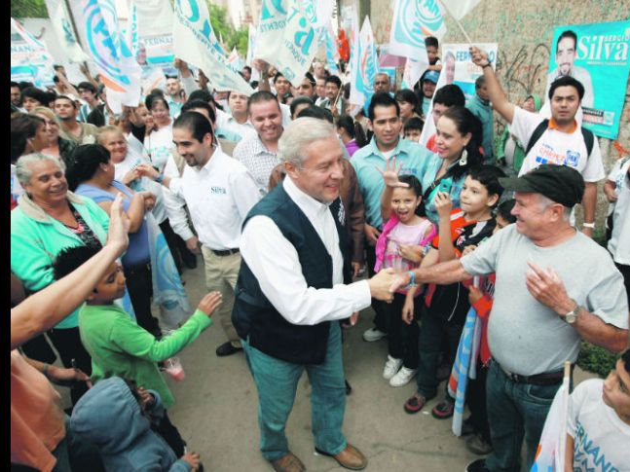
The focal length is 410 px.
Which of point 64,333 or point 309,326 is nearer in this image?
point 309,326

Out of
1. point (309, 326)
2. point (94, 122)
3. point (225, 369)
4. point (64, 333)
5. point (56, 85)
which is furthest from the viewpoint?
point (56, 85)

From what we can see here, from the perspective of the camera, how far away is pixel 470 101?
477 centimetres

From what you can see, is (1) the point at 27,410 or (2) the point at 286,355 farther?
(2) the point at 286,355

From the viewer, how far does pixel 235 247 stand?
136 inches

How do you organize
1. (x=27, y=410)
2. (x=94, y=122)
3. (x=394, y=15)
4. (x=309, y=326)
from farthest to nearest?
(x=94, y=122) → (x=394, y=15) → (x=309, y=326) → (x=27, y=410)

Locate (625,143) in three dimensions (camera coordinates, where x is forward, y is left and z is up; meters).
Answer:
(4.41, -3.38, 1.01)

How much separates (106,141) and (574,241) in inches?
164

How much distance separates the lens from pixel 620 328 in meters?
1.70

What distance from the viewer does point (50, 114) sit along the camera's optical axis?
4796 mm

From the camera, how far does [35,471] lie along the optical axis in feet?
5.02

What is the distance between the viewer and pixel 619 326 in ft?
5.56

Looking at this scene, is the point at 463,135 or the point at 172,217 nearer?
the point at 463,135

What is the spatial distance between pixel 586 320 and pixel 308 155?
4.62 ft

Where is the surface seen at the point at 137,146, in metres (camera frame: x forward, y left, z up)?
(5.18, 2.19, 1.11)

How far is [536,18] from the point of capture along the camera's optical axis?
5.49 meters

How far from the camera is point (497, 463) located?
2.40 metres

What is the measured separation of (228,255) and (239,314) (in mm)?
1272

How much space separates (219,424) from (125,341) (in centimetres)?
137

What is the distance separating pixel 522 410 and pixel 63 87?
1045cm

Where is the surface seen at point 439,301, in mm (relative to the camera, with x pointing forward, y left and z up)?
(2817, -856, -448)

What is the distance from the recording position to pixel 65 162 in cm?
406

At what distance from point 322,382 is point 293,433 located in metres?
0.79
